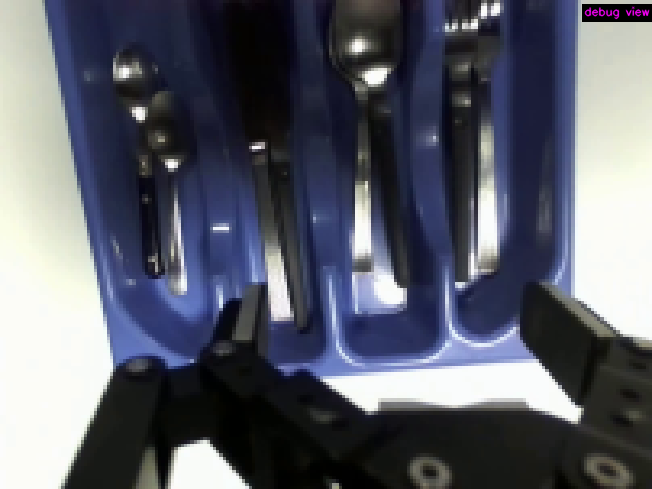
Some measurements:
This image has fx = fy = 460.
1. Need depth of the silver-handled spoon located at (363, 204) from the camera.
304 millimetres
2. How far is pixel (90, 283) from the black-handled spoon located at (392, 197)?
220 millimetres
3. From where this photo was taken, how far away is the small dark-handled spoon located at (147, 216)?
301 millimetres
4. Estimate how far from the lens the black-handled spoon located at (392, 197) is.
302 millimetres
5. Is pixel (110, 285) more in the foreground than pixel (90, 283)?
yep
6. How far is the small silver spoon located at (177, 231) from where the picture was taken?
310 millimetres
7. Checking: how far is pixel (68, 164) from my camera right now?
308 millimetres
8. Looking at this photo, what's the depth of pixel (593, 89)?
299 millimetres
